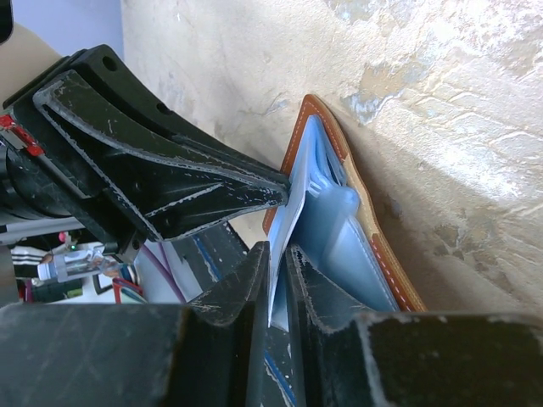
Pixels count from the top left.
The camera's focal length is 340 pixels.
Operator: How far is the surface at (5, 140) away from the surface at (422, 351)? Round it. Spell it out.
Robot: Seventeen centimetres.
Operator: How far is the surface at (127, 383) away from the surface at (299, 85)? Round it. Spell it out.
Robot: Seventeen centimetres.
Operator: How far is the surface at (184, 89) away from the surface at (39, 163)? Round it. Spell it out.
Robot: Twenty-one centimetres.
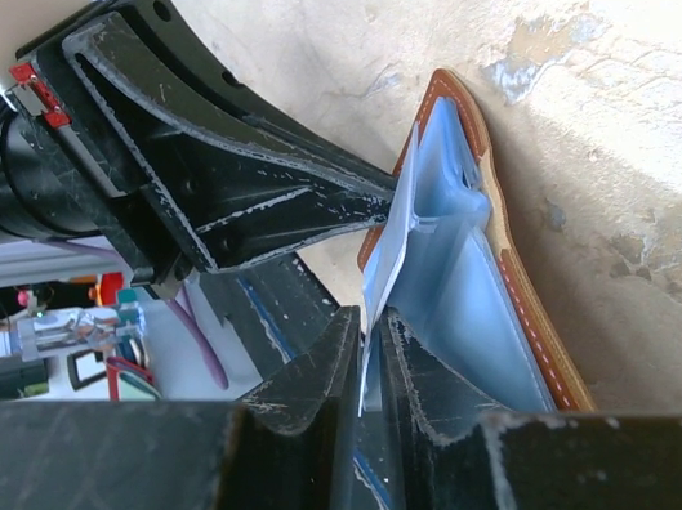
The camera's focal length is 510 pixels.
Operator: How far is the surface at (196, 198) away from the surface at (154, 5)? Round it. Spell it out.
Robot: Seven centimetres.
Operator: How far is the surface at (360, 499) away from the surface at (380, 209)? Round it. Spell it out.
Robot: Seventeen centimetres.
Operator: How far is the surface at (334, 335) away from the surface at (512, 26)? Round it. Spell it out.
Robot: Eleven centimetres.
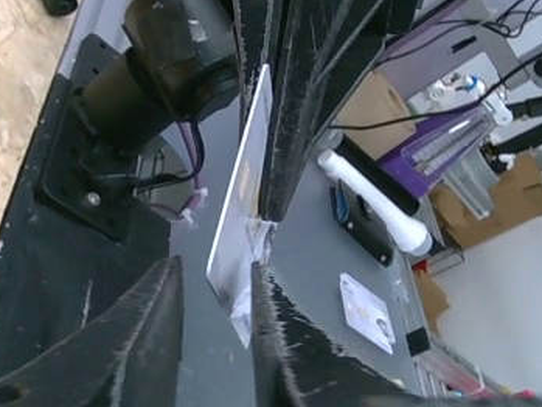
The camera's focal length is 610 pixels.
Operator: How far is the surface at (184, 55) away from the surface at (517, 389)? Round it. Spell it out.
Robot: Two hundred fifty-nine centimetres.
Operator: How far is the surface at (348, 333) away from the surface at (180, 70)? Round it. Spell it out.
Robot: Thirty-six centimetres.
Operator: How far is the surface at (204, 135) away from the surface at (514, 3)? Round it. Spell it out.
Robot: Forty-four centimetres.
